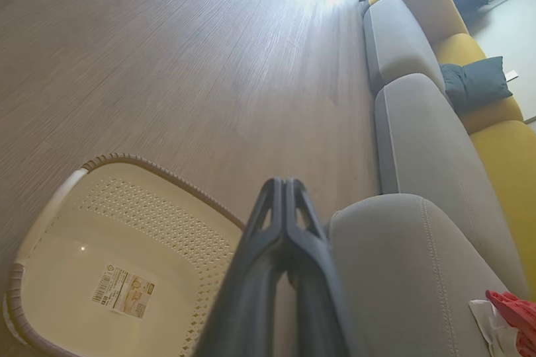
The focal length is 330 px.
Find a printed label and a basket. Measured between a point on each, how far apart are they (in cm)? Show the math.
Printed label: at (125, 289), depth ≈ 46.6 cm
Basket: at (128, 246), depth ≈ 49.4 cm
Offset in the image plane ≈ 5.6 cm
Depth offset = 49.4 - 46.6 = 2.8 cm
Straight-line distance = √(offset in the image plane² + depth offset²) = √(5.6² + 2.8²) = 6.3 cm
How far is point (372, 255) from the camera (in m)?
0.64
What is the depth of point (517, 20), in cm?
255.3
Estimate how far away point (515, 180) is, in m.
1.50
